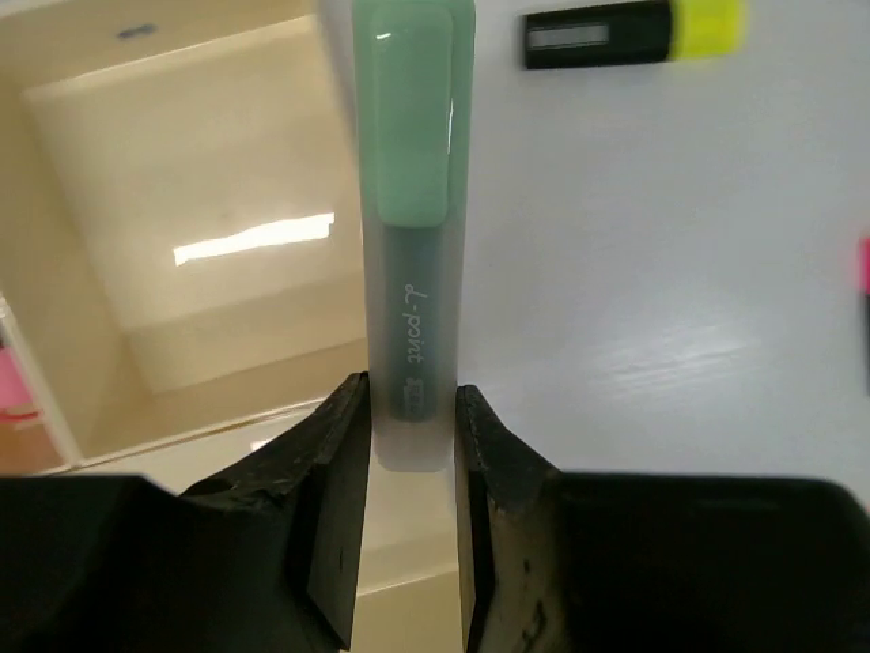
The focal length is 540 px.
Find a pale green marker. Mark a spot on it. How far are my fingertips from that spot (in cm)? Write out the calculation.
Where the fingertips would meet: pixel (413, 391), depth ~ 14.9 cm
Pale green marker: pixel (412, 46), depth ~ 9.5 cm
Forward = object depth - fingertip depth = 9.5 - 14.9 = -5.4 cm
Right of the fingertips ~ 0.2 cm
Down from the fingertips ~ -6.8 cm
Distance = sqrt(forward**2 + right**2 + down**2) = sqrt((-5.4)**2 + 0.2**2 + (-6.8)**2) = 8.7 cm
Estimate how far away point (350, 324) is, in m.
0.289
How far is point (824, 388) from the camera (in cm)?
33.1
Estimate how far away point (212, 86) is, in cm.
25.2
